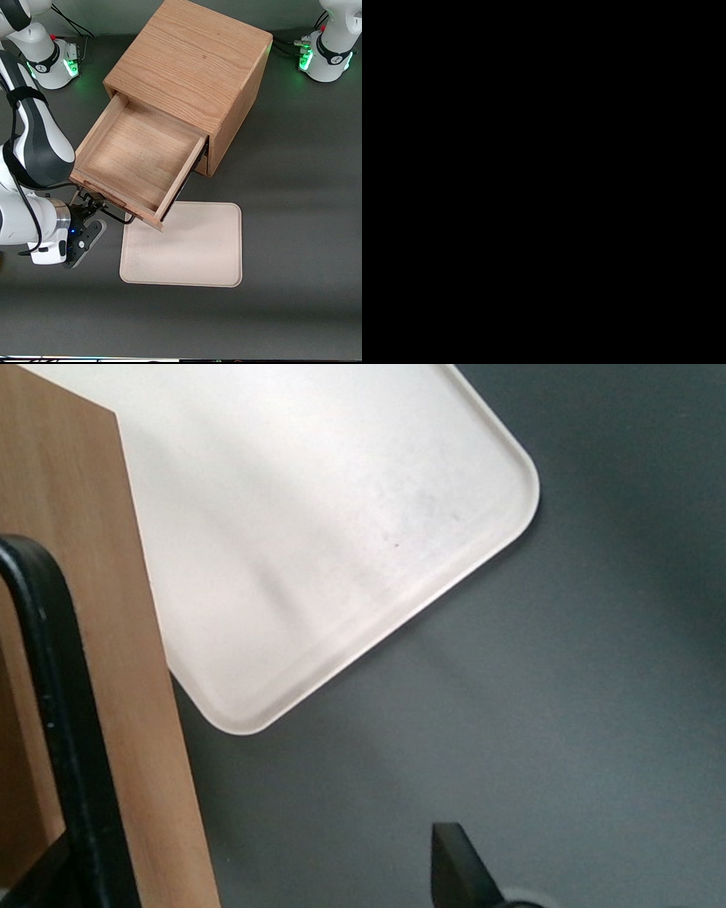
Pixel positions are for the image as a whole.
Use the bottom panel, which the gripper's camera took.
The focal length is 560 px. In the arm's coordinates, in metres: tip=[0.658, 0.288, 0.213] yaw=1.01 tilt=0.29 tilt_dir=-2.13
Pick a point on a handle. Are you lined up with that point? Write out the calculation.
Handle: pixel (62, 729)
Going straight down, the gripper lands at: (380, 676)
Error right in the picture ≈ -0.027 m
Error up in the picture ≈ 0.040 m, after correcting for the viewing angle (in raw pixels, the point is below the landing spot)
Picture right, in the arm's axes = (cos(yaw), sin(yaw)) = (cos(1.01), sin(1.01)) = (0.532, 0.847)
Picture up, in the arm's axes = (-sin(yaw), cos(yaw)) = (-0.847, 0.532)
Move = error right · picture right + error up · picture up = -0.027 · (0.532, 0.847) + 0.040 · (-0.847, 0.532) = (-0.048, -0.002) m
Goal = tip + move = (0.658, 0.288) + (-0.048, -0.002) = (0.610, 0.286) m
Distance to move = √((-0.048)² + (-0.002)²) = 0.048 m
Lined up (within 0.02 m)? 0.048 ≥ 0.02, so no
